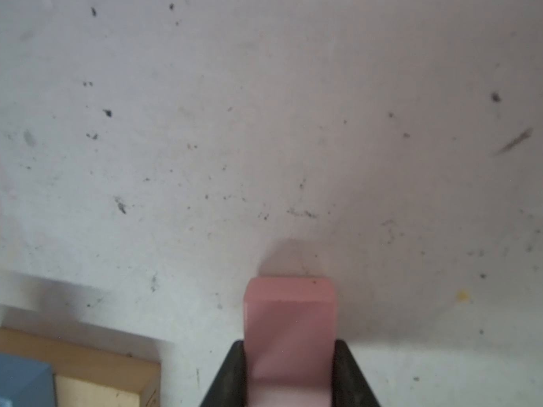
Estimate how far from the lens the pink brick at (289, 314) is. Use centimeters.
8.2 centimeters
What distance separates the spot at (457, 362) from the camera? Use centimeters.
9.4 centimeters
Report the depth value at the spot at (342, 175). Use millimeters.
87 millimeters
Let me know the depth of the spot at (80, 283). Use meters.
0.112 meters
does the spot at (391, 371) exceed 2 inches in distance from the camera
yes
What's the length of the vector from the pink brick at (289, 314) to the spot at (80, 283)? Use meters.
0.088 meters
